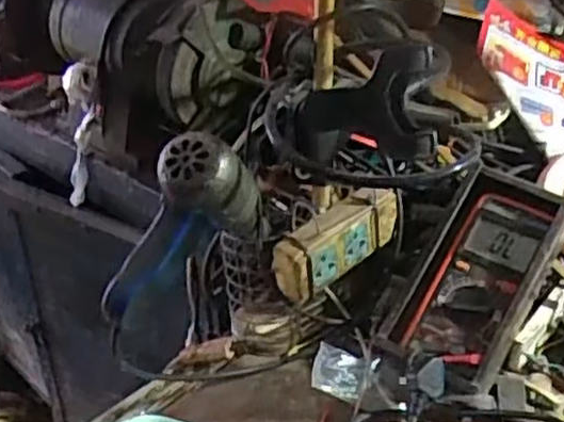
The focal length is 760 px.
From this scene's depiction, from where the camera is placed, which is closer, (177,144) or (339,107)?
(339,107)

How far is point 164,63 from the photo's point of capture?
828mm

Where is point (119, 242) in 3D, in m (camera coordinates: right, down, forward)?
(-0.203, 0.040, 0.971)

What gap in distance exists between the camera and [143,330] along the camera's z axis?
38.89 inches

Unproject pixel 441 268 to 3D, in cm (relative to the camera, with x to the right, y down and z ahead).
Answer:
(14.6, 5.2, 68.4)

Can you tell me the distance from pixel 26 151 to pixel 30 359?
52.4 centimetres

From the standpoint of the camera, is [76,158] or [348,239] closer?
[348,239]

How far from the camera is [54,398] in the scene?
1.31 metres

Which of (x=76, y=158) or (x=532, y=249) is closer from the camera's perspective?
(x=532, y=249)

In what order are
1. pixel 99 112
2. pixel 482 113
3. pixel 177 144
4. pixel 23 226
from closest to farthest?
pixel 177 144, pixel 482 113, pixel 99 112, pixel 23 226

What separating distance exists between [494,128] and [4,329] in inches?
42.91

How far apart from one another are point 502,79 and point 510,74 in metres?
0.02

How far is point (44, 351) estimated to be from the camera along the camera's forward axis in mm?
1280

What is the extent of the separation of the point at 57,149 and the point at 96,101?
0.432 ft

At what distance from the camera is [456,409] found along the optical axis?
63.6cm

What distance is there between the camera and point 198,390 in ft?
2.19

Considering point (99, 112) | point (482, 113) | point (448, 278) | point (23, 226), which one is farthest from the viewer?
point (23, 226)

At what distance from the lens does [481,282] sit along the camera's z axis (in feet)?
2.20

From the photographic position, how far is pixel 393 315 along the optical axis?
67.0 centimetres

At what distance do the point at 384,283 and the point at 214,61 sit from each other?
1.010ft

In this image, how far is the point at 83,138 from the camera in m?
1.00

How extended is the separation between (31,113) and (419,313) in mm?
674

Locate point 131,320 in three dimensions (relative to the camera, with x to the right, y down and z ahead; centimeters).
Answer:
(-19.2, 14.0, 98.2)
